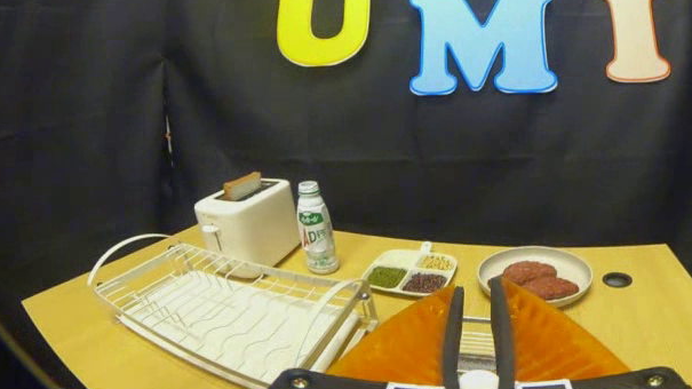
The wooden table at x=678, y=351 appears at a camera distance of 0.30 metres.
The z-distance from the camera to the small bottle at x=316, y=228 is 0.67 metres.
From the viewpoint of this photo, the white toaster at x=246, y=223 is 0.65 metres away.
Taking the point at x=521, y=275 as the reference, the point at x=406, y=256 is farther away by 0.15 metres.
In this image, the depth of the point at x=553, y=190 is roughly 0.76 metres.
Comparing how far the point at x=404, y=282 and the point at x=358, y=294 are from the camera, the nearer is the point at x=358, y=294.
